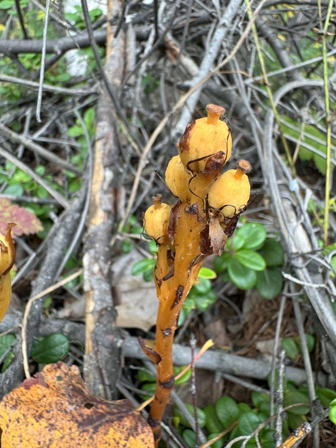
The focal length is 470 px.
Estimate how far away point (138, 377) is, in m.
0.15
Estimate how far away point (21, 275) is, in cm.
17.9
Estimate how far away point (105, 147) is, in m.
0.19
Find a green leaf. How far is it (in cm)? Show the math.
Pixel: (50, 348)
Opposite edges: (32, 357), (68, 340)
Size in pixels = sqrt((68 - 32)**2 + (357 - 340)**2) = 40 px
Physical size ~ 1.2 cm
Depth = focal length * physical size / size in pixels = 470 * 1.2 / 40 = 14.1 cm
